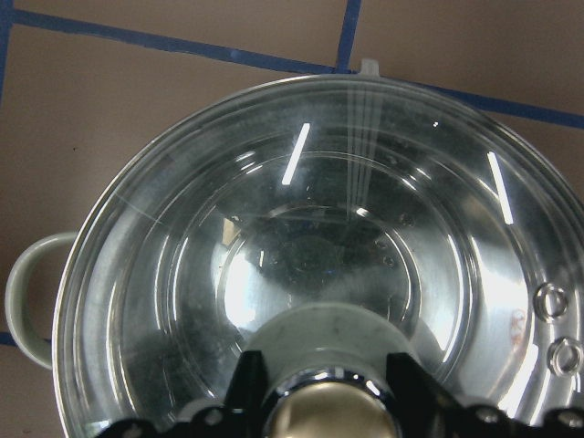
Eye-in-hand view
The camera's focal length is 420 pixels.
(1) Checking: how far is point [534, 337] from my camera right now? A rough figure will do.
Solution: 21 cm.
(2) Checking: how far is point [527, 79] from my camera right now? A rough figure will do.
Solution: 32 cm.
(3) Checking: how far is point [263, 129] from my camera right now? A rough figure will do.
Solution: 20 cm.
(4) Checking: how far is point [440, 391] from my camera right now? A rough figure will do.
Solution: 12 cm.
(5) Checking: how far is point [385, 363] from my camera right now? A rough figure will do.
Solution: 14 cm.
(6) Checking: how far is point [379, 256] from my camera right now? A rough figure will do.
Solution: 26 cm.
